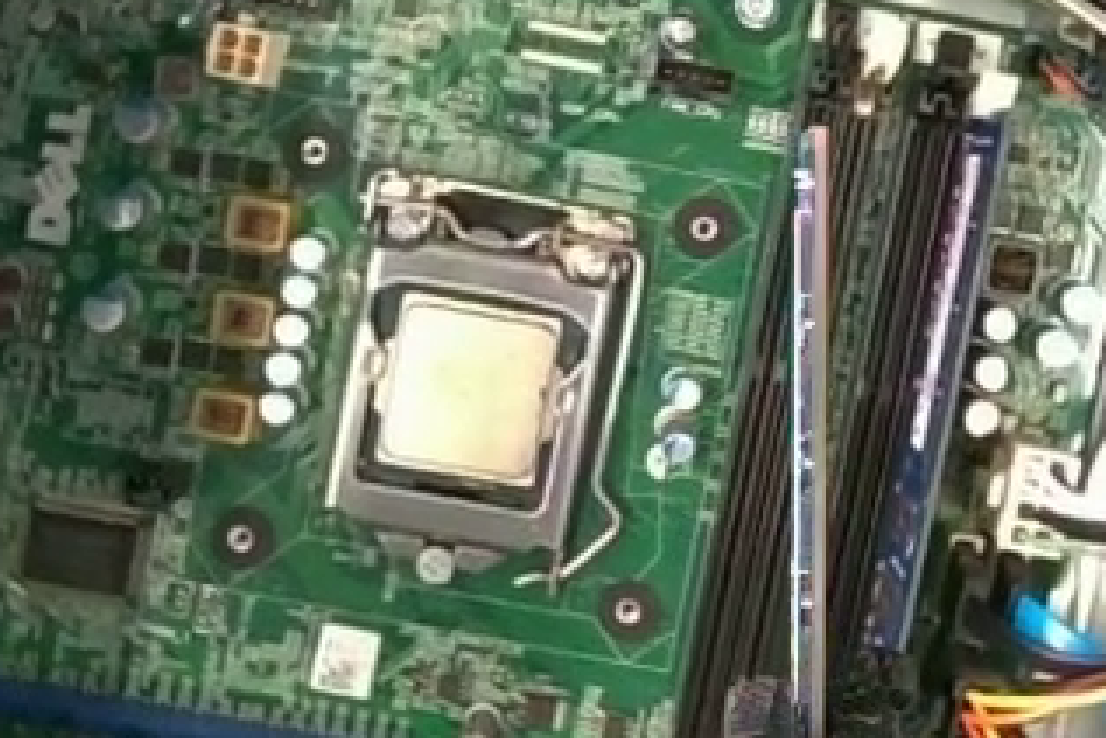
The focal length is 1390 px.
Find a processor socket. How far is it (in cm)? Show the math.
Position in the image: (495, 337)
Edge pixels: (444, 543), (513, 196)
Span in pixels = sqrt((513 - 444)^2 + (543 - 196)^2) = 354 px
Real span ≈ 6.6 cm
Distance = focal length * real span / span in pixels = 1390 * 6.6 / 354 = 25.9 cm
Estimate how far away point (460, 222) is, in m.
0.261
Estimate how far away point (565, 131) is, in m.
0.264
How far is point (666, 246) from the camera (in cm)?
26.6
